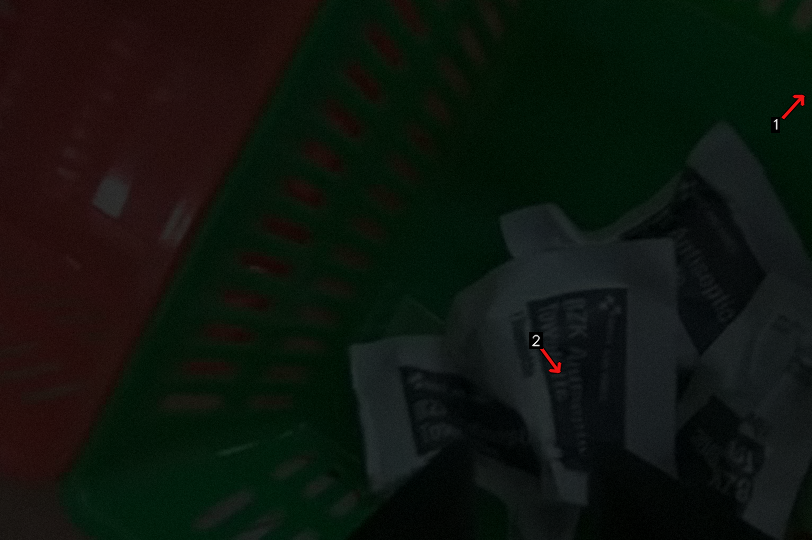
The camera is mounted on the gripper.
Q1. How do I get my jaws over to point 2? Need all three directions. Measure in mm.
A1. 5 mm right, 8 mm up and 20 mm forward.

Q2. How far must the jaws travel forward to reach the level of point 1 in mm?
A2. 53 mm.

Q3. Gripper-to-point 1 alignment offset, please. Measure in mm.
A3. 56 mm right and 55 mm up.

